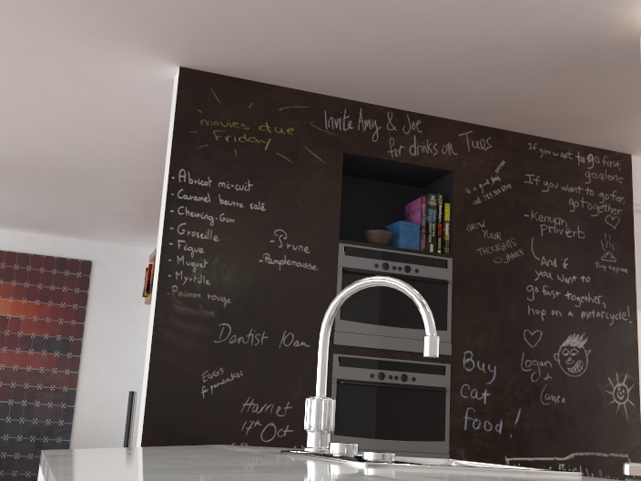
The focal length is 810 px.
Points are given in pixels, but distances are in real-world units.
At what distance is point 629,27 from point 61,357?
18.0ft

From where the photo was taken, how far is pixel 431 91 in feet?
12.2

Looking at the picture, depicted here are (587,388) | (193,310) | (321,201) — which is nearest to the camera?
(193,310)

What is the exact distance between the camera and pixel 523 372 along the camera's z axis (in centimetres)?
389

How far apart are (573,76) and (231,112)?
1.50 m

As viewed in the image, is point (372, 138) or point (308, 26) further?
point (372, 138)

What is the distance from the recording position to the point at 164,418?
3.28 metres

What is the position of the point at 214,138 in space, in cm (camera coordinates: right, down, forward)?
(-47, -46, 359)

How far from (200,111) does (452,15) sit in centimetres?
120

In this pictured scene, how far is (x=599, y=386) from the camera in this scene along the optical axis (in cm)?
402

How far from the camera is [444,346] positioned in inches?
148

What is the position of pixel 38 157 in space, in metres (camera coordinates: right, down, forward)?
(-1.74, -0.52, 4.98)

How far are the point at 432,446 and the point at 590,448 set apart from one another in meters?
0.86

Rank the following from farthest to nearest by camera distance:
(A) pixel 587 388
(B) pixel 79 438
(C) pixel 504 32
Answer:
1. (B) pixel 79 438
2. (A) pixel 587 388
3. (C) pixel 504 32

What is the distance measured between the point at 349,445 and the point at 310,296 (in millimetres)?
2008

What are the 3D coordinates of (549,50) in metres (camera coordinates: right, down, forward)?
(0.93, -0.77, 3.28)

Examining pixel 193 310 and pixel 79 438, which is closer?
pixel 193 310

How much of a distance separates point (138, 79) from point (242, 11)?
878mm

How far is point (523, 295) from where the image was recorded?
3977 mm

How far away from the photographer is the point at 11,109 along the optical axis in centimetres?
423

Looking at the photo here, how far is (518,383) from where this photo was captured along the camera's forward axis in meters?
3.87

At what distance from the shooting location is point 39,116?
430cm
